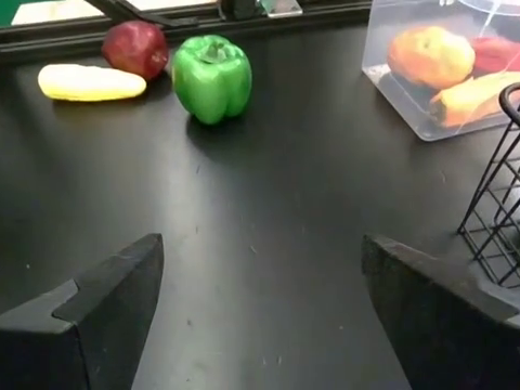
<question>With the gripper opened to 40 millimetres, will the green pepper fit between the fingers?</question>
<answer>No</answer>
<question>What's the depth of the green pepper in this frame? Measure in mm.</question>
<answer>339 millimetres</answer>
